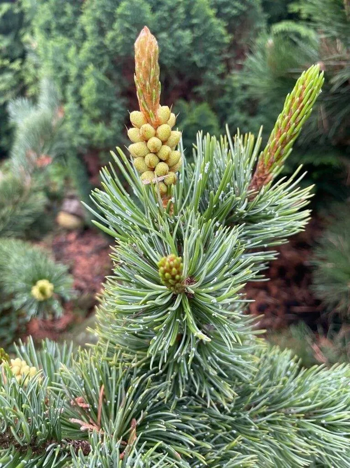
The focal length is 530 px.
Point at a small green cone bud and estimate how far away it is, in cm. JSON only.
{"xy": [172, 273], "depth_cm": 22.8}
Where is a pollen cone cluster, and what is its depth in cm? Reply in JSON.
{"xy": [153, 120], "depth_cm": 24.1}
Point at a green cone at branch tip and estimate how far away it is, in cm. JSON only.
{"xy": [287, 127], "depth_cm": 26.2}
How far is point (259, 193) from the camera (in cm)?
27.8
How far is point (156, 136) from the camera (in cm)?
24.5
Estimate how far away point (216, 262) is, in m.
0.25
